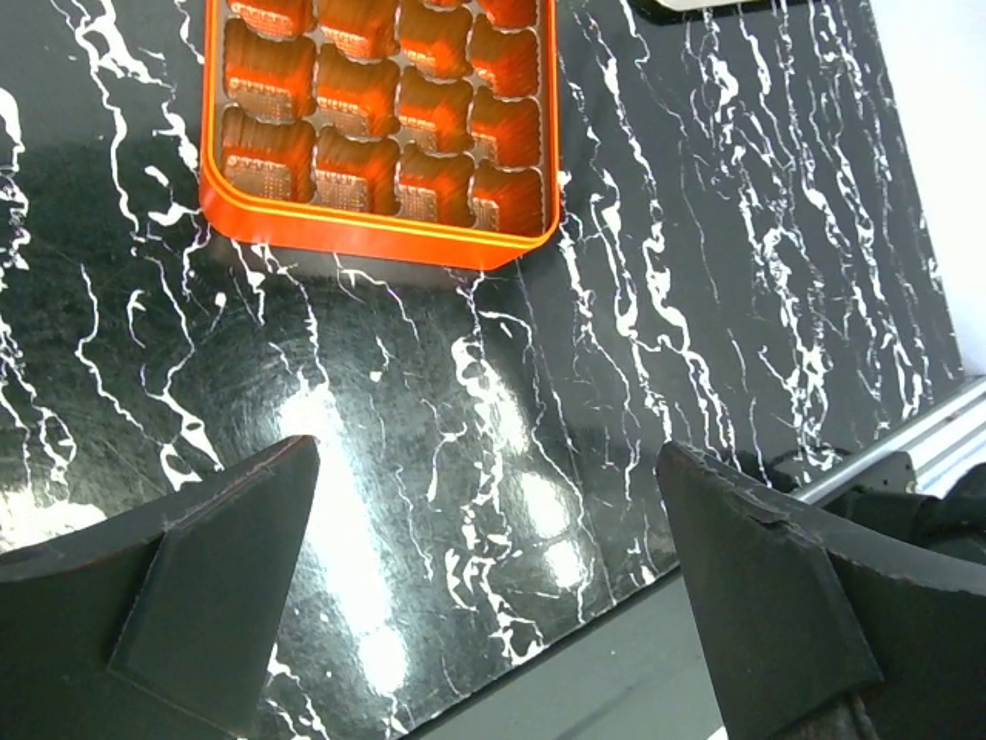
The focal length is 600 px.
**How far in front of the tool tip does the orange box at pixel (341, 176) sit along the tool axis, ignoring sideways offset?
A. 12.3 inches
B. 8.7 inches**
B

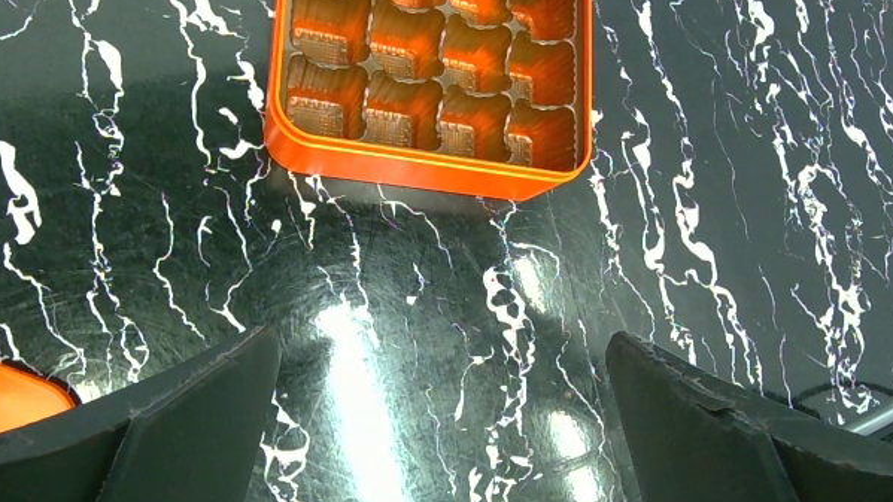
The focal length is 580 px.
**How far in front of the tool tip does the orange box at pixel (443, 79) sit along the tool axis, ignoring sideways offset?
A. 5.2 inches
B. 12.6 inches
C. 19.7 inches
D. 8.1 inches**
D

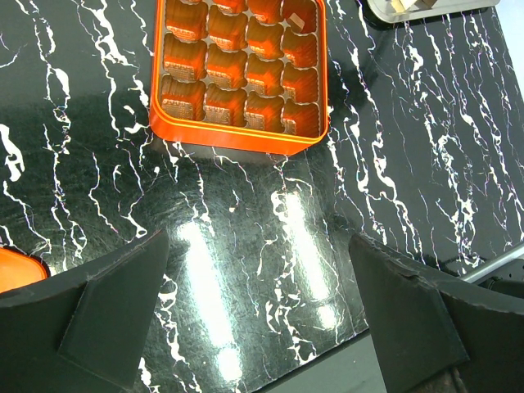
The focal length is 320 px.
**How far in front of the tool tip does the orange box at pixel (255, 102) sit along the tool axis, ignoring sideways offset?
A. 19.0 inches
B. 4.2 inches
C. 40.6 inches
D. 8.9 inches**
D

